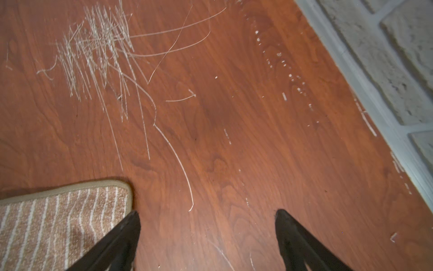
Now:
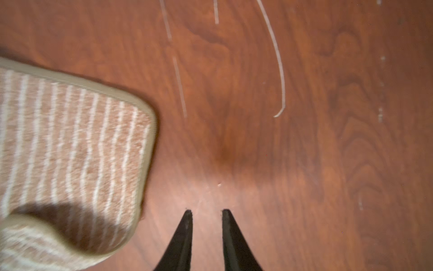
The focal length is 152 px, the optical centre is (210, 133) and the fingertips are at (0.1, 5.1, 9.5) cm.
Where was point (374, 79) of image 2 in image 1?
[238, 182]
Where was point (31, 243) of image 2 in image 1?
out of view
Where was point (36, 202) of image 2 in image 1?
out of view
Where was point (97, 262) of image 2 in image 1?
out of view
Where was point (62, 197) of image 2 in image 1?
out of view
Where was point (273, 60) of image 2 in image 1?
[183, 177]
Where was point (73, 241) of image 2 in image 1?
out of view
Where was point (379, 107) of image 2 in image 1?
[245, 197]
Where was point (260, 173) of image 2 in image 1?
[185, 252]
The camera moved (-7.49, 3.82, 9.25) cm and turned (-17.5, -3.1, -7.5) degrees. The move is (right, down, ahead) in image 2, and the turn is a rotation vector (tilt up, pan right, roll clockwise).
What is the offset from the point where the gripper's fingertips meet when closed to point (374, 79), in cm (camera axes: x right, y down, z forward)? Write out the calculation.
Same point in image 1: (238, 182)
Lens distortion: small
Corrected for the turn = (238, 182) rotated by (17.5, 3.1, 7.5) degrees = (242, 138)
Shift in x = 242 − 374 = -132 px
Pixels from centre = 242 − 210 = 32 px
Depth = (focal length × move right − pixels from centre × move ahead) / shift = (152 × (-7.49) − 32 × 9.25) / (-132) = (-1138.48 − 296) / (-132) = -1434.48 / (-132) = 10.9 cm
Right of the camera ≈ 11.8 cm
Down from the camera ≈ -3.6 cm
Offset = (right, down, depth) − fingertips = (11.8, -3.6, 10.9) − (0.1, 5.1, 9.5) = (11.7, -8.7, 1.4) cm
Would the fingertips close on that exact spot? no
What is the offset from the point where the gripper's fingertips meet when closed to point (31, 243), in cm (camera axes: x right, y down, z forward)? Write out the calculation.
Same point in image 1: out of view, so can't triangulate
Estimated depth ≈ 14.5 cm
Right of the camera ≈ -17.1 cm
Down from the camera ≈ 9.8 cm
Offset = (right, down, depth) − fingertips = (-17.1, 9.8, 14.5) − (0.1, 5.1, 9.5) = (-17.2, 4.7, 5.0) cm
Would the fingertips close on that exact spot? no
